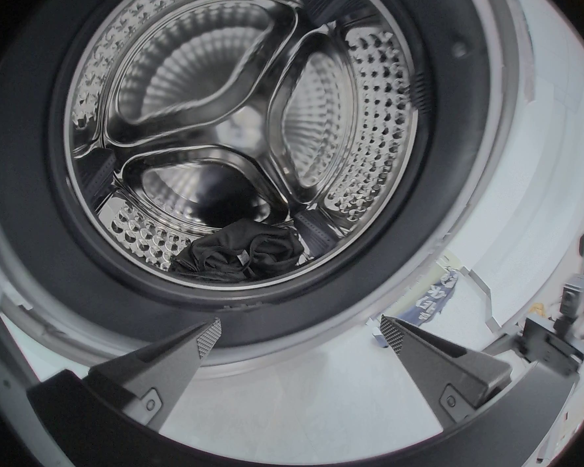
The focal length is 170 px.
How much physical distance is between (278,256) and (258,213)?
15.3 centimetres

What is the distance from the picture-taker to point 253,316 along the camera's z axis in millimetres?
176

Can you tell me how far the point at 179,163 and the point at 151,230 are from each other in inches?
5.18

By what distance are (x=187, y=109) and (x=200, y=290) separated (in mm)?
272

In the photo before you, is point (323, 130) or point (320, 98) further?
point (323, 130)

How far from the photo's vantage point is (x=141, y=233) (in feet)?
0.78

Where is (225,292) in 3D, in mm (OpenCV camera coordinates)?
(-76, 67, 182)

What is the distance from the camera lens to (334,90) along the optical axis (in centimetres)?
28.5

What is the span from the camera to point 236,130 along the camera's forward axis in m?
0.26

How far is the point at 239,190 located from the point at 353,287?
0.28m

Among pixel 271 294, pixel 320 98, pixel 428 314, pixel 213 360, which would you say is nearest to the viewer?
pixel 213 360

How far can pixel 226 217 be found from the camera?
378 millimetres

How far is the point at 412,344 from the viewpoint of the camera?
0.198 feet

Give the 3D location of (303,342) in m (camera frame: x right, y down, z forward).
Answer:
(0.013, 0.133, 0.187)

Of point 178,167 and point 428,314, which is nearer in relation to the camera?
point 178,167

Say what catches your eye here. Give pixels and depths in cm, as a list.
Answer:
- steel drum [245,114]: 24.5 cm

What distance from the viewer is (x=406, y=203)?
6.52 inches

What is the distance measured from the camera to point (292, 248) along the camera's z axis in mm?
289
